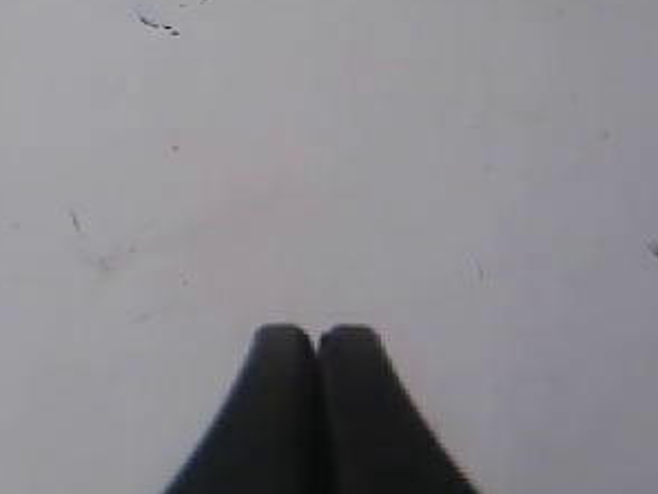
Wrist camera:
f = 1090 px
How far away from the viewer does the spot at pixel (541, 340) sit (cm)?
24.4
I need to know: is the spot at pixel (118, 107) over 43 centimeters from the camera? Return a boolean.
False
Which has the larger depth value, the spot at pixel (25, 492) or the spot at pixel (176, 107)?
spot at pixel (176, 107)
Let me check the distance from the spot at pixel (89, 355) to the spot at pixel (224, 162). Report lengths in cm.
6.1
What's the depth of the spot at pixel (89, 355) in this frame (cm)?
24.8
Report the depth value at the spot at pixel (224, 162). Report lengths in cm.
27.8
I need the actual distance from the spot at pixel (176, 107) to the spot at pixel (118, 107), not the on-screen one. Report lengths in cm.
1.6
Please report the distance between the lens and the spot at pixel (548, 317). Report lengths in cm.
24.7
